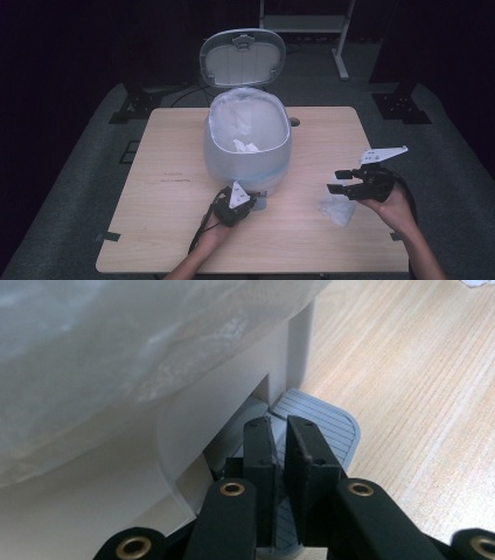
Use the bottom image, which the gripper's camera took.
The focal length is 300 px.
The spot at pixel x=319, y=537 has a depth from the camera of 72 millimetres.
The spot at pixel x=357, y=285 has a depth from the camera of 202 millimetres.
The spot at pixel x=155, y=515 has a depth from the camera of 75 millimetres.
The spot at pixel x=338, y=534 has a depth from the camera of 63 millimetres.
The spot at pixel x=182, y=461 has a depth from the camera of 72 millimetres.
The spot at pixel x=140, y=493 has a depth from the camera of 65 millimetres.
